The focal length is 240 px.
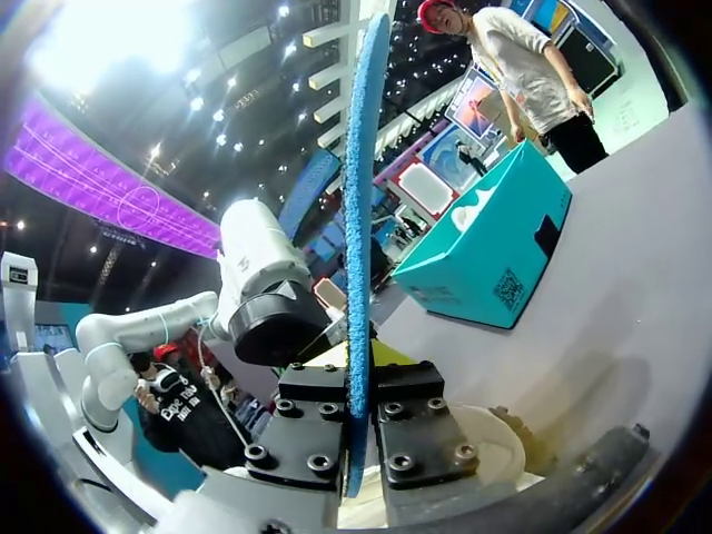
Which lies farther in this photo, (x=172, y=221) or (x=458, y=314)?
(x=172, y=221)

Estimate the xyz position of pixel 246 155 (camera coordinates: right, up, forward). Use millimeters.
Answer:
(-3104, 2739, 5454)

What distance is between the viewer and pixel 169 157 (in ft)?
12.108

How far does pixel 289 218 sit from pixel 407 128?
5.335 meters

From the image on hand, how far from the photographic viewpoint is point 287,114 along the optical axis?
5385 millimetres

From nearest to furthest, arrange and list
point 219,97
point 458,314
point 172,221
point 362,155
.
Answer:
point 362,155 < point 458,314 < point 219,97 < point 172,221

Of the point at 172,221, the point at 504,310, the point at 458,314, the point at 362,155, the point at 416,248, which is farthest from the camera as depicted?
the point at 172,221

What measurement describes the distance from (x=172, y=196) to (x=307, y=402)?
6.480 m

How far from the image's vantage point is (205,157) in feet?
14.785

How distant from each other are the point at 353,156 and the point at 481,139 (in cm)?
828.0

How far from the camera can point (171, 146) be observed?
355.8 centimetres

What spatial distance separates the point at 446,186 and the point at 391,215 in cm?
213.8

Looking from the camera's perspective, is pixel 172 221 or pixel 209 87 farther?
pixel 172 221

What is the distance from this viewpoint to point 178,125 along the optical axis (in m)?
3.349

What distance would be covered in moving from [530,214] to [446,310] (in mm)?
250

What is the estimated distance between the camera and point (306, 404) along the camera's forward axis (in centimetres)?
6.8

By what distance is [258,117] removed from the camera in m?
4.865

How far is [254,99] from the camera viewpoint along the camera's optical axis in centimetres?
435.1

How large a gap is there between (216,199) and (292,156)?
2675 millimetres

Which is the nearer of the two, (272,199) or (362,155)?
(362,155)

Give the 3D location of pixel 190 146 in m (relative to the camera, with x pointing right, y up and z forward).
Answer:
(-3.942, 2.548, 3.980)

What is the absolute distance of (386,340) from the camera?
0.709m

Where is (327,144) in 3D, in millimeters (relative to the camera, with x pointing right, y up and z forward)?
(-1111, 3745, 7221)
